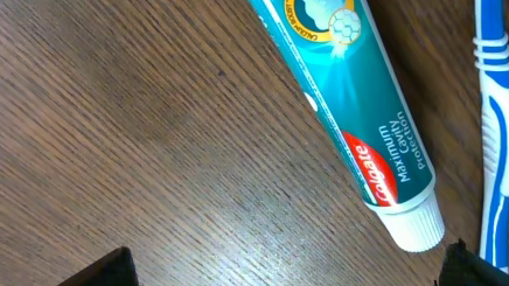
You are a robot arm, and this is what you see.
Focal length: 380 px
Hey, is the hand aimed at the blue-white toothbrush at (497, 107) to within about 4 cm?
no
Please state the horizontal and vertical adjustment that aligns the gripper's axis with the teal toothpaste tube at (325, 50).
right: 8 mm; up: 52 mm
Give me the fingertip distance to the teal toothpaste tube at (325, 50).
~54 mm
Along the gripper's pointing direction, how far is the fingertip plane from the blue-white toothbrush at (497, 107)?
~25 mm
